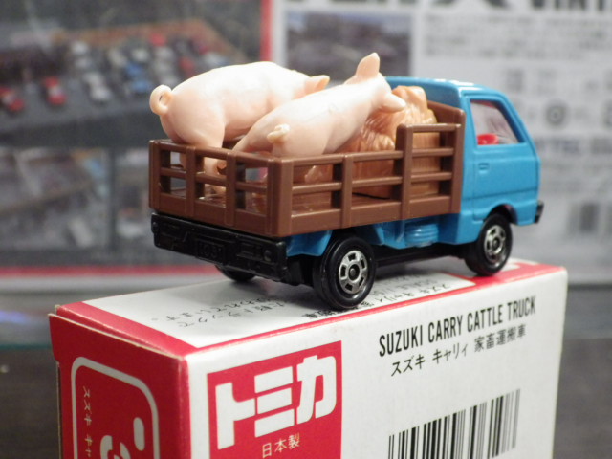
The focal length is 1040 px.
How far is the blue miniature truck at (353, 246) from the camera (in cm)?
15.5
